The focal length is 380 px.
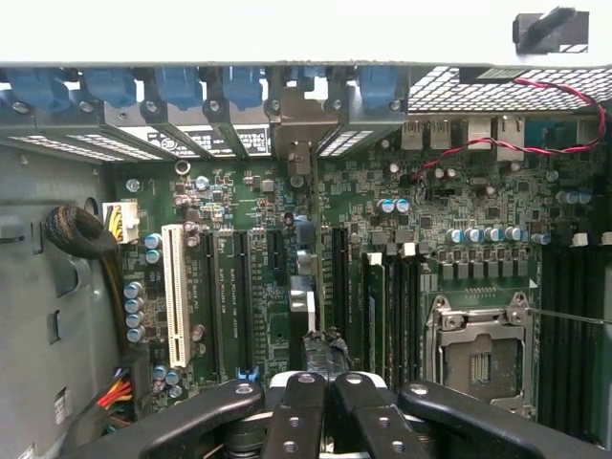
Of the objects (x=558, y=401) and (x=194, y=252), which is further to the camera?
(x=558, y=401)

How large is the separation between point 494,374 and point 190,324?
206mm

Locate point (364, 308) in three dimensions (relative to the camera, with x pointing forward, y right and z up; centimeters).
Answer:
(24.2, 3.8, -4.8)

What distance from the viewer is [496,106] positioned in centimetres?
19.6

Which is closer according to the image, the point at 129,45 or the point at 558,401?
the point at 129,45

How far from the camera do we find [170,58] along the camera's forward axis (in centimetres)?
8.4

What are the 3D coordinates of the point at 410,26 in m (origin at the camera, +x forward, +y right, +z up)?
(0.086, 0.024, 0.048)

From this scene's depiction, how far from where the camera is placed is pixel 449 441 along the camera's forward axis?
9.3 cm

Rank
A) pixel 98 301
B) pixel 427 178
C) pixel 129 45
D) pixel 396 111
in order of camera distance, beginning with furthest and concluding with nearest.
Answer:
pixel 427 178
pixel 98 301
pixel 396 111
pixel 129 45

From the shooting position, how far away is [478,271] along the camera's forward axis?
9.67 inches

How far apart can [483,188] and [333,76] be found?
0.513ft

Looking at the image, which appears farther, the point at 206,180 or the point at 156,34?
the point at 206,180

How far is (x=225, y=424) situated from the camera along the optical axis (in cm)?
9.2

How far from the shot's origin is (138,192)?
9.01 inches

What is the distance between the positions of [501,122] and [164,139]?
7.15 inches

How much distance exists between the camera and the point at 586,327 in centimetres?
25.7

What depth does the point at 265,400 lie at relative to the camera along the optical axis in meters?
0.100

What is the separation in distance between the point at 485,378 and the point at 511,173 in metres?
0.139

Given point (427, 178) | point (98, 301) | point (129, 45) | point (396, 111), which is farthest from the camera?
point (427, 178)

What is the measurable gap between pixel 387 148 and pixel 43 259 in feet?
0.636

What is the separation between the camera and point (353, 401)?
0.319 feet

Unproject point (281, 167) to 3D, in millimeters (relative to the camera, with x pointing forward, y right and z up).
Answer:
(236, -15, 41)

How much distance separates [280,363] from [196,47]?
0.673 ft
